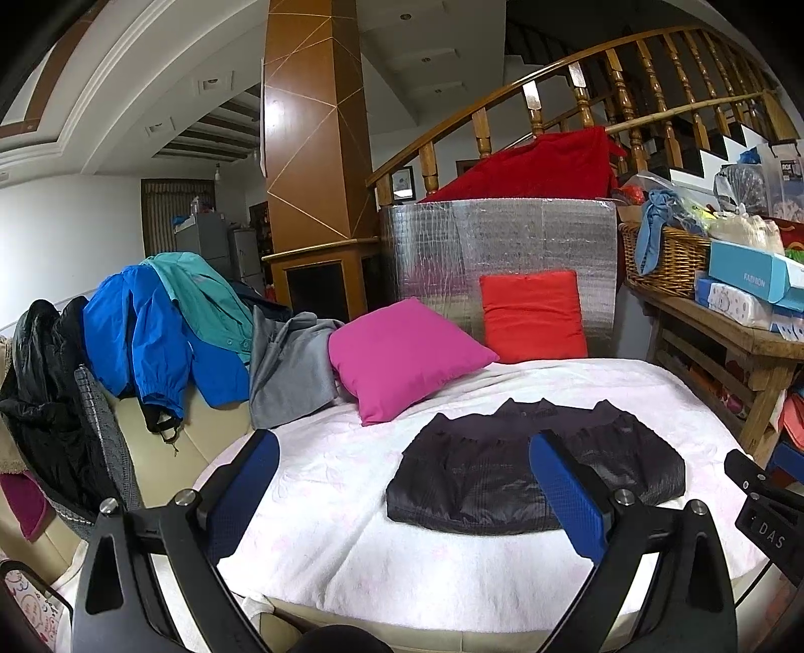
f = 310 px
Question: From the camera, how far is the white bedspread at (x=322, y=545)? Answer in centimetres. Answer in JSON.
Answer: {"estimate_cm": 39.9}

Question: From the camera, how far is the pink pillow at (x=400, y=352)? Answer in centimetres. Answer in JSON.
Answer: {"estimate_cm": 79.6}

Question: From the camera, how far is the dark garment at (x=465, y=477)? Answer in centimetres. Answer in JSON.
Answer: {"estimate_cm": 44.4}

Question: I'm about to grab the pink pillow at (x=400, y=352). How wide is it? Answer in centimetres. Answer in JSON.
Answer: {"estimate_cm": 35.1}

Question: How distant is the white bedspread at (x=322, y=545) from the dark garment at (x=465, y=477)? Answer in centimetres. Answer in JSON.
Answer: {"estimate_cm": 25.3}

